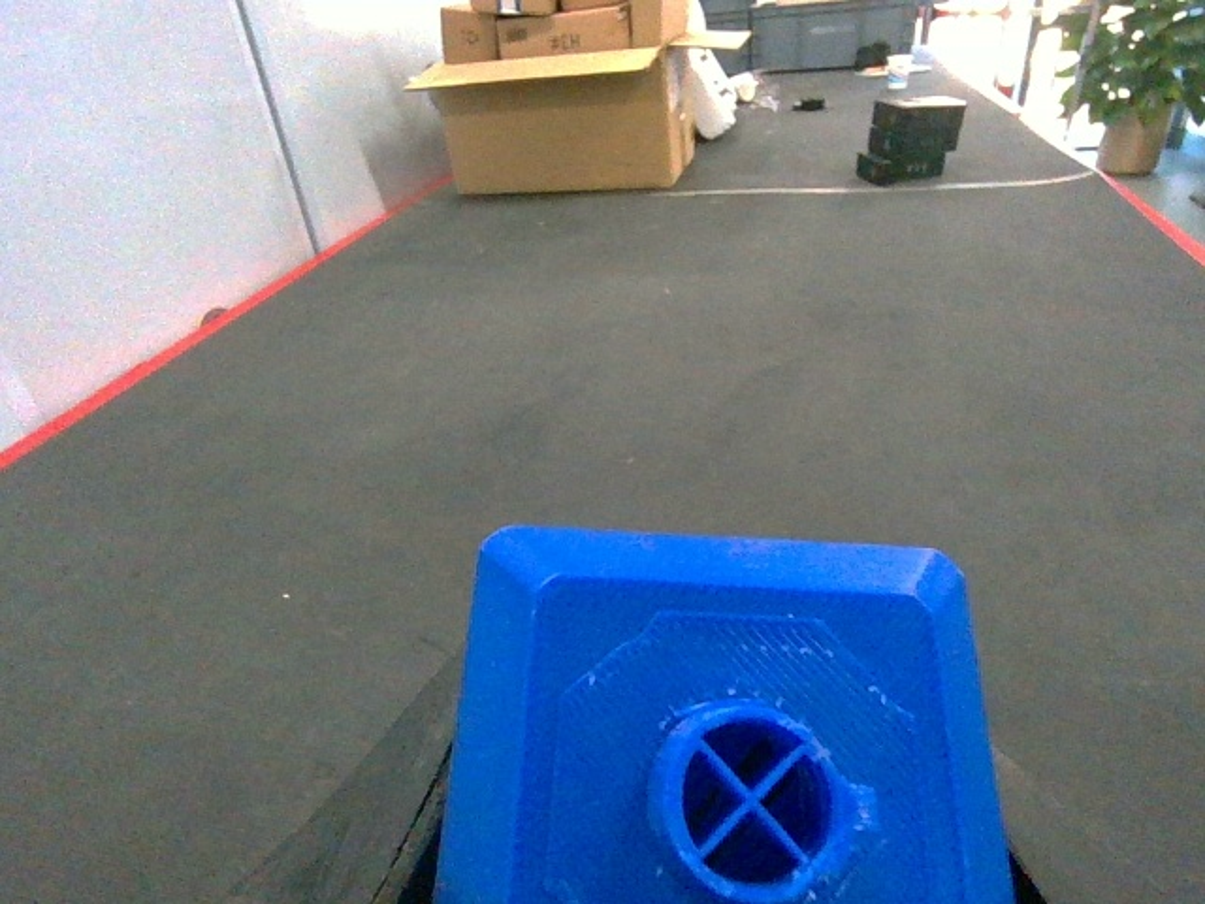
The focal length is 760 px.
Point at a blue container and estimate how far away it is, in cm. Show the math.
Position in the image: (705, 720)
Edges: (460, 715), (983, 715)
Span in the image = 983 - 460 = 523 px
Real span ≈ 4.5 cm
Depth = focal length * real span / span in the image = 760 * 4.5 / 523 = 6.5 cm
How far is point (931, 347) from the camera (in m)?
0.815
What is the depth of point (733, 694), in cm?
6.5
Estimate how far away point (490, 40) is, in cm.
146.6
